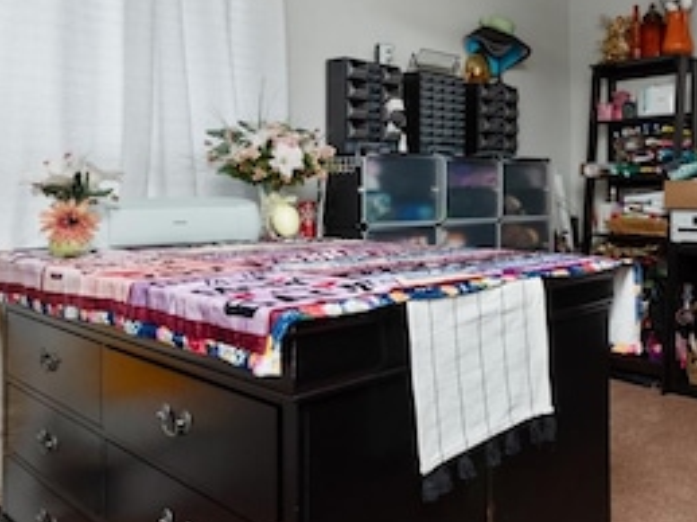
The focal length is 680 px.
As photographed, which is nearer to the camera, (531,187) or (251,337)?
(251,337)

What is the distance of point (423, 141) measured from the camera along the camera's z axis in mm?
3336

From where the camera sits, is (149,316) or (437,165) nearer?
(149,316)

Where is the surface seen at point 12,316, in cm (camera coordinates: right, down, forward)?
(-89, 13, 229)

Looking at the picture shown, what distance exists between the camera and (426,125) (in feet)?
11.0

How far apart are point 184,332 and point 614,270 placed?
0.98m

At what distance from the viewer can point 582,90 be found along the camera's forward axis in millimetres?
4320

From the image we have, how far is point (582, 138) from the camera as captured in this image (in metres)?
4.33

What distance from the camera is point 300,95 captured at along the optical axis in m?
3.24

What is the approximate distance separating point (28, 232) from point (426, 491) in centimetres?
184

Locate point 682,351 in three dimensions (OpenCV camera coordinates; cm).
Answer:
(179, 50, 341)

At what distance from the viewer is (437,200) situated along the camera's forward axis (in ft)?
10.9

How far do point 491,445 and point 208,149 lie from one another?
1.85 m

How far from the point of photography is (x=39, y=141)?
2.61 meters

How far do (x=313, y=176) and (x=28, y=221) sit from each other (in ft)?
2.99

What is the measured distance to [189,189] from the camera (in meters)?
2.88

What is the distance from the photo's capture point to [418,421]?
1256mm

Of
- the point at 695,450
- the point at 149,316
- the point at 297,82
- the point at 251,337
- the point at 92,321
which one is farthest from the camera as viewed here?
the point at 297,82

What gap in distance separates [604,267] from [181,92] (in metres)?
1.85

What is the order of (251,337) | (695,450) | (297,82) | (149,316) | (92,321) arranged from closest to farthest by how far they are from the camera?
(251,337), (149,316), (92,321), (695,450), (297,82)

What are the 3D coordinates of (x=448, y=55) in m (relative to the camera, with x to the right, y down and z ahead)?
(0.54, -1.12, 3.56)

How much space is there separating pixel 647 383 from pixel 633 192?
1.20 meters

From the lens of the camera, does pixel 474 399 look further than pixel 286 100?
No
